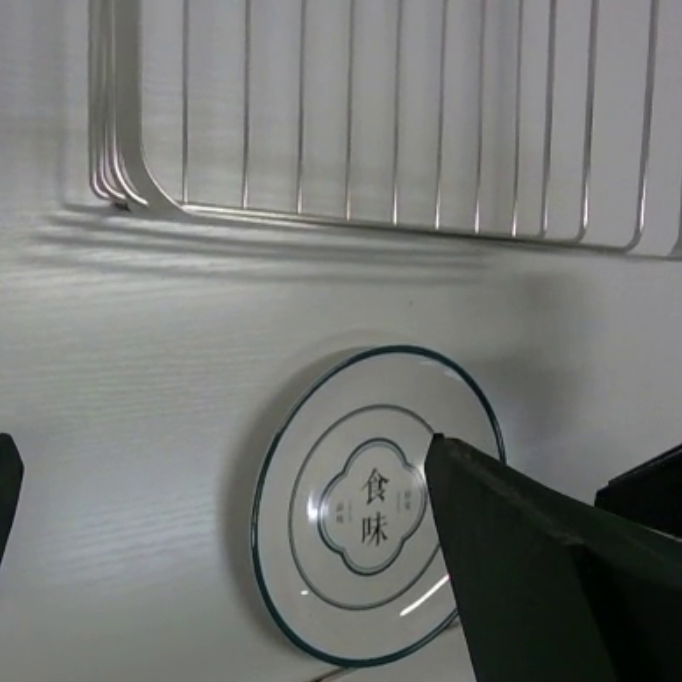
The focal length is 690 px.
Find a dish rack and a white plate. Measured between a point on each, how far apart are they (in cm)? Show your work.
Dish rack: pixel (491, 90), depth ≈ 41.7 cm
White plate: pixel (355, 584), depth ≈ 38.7 cm
Difference in the image plane ≈ 30.5 cm
Depth difference = 41.7 − 38.7 = 3.0 cm
Total distance = √(difference in the image plane² + depth difference²) = √(30.5² + 3.0²) = 30.6 cm
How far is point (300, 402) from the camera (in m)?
0.359
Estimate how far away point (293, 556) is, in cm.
36.7
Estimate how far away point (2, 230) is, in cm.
28.5
